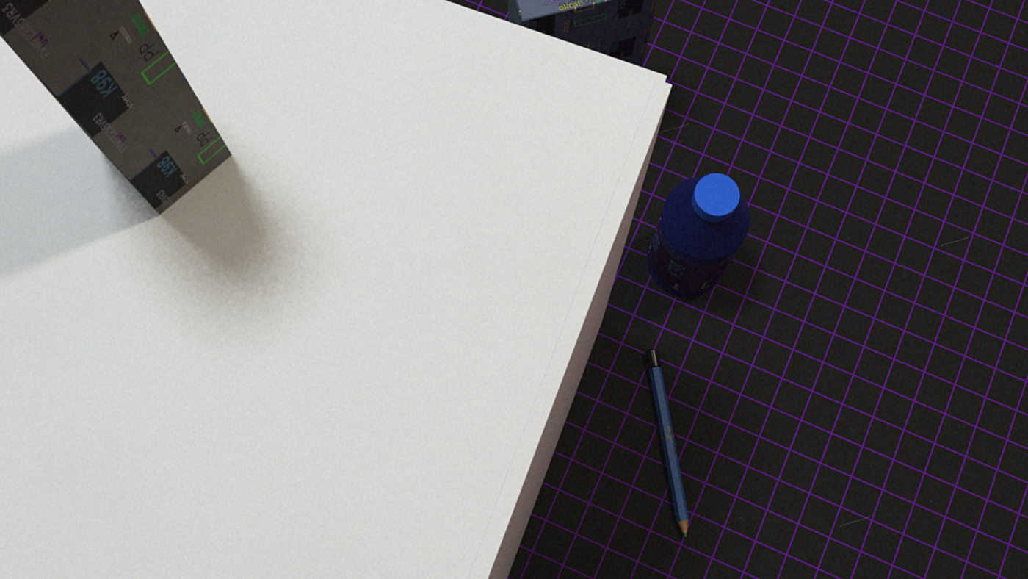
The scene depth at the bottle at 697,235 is 799 mm.
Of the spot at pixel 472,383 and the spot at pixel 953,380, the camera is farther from the spot at pixel 953,380.
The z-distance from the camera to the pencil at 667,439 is 870 mm.
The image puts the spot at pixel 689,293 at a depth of 897 mm.
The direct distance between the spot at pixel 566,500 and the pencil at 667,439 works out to 88 mm.
